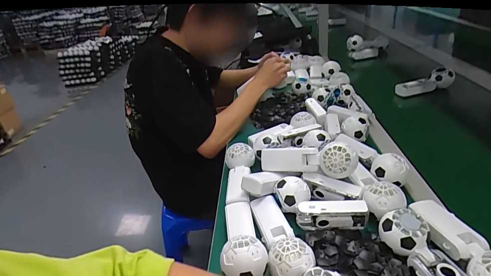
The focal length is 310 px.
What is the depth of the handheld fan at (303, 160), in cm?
56.1
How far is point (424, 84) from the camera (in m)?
0.878
